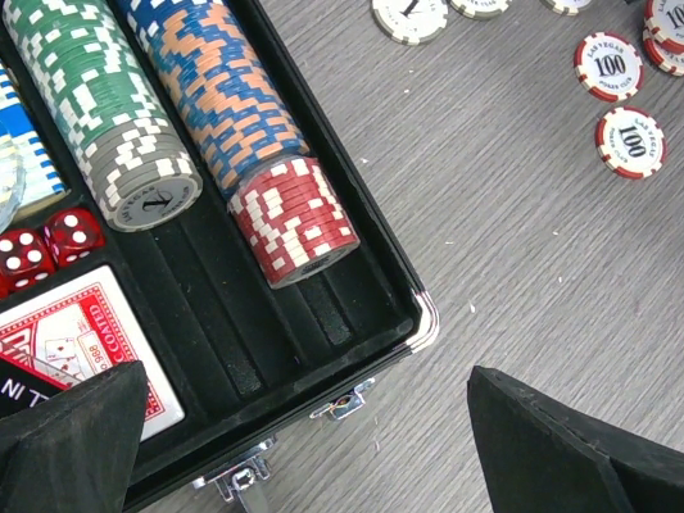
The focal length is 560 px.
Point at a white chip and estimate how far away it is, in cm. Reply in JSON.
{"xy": [608, 63], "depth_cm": 29.7}
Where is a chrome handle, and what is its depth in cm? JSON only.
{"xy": [238, 477], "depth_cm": 20.0}
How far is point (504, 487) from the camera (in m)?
0.120
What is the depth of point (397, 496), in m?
0.240
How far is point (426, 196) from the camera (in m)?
0.267
